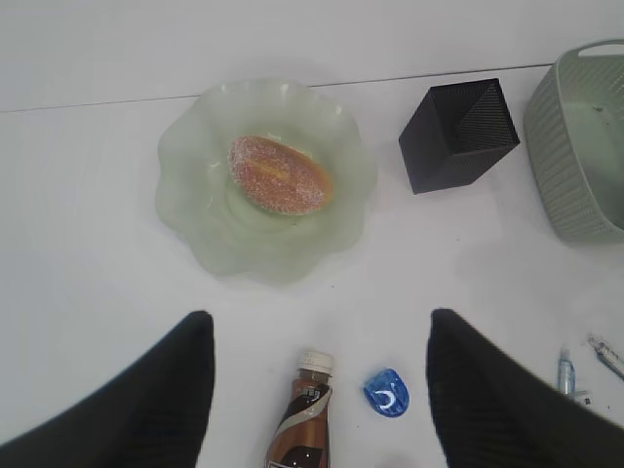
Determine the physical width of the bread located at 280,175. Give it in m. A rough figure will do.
It measures about 0.07 m.

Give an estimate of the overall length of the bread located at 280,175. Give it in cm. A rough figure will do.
11 cm end to end.

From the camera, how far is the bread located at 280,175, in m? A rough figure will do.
Depth: 0.47 m.

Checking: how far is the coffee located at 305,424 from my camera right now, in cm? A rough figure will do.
Close to 42 cm.

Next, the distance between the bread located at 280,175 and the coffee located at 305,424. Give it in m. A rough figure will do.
Best guess: 0.23 m.

